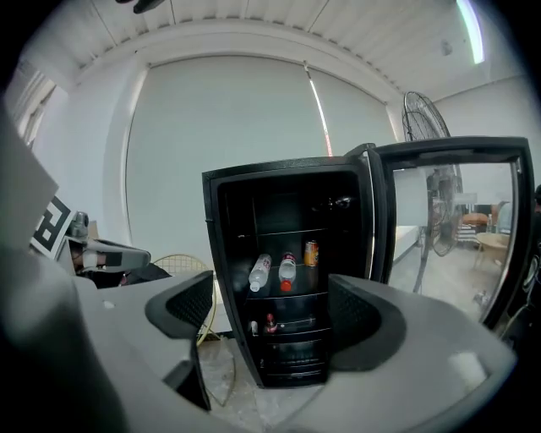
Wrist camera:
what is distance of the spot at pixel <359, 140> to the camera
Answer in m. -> The spot at pixel <359, 140> sits about 1.090 meters away.
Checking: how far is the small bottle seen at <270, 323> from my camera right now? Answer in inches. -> Around 20.9 inches.
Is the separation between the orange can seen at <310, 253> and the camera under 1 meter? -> Yes.
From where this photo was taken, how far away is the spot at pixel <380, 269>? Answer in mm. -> Roughly 193 millimeters.
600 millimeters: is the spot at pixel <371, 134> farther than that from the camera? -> Yes.
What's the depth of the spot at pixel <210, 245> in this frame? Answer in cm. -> Maybe 28.1 centimeters.
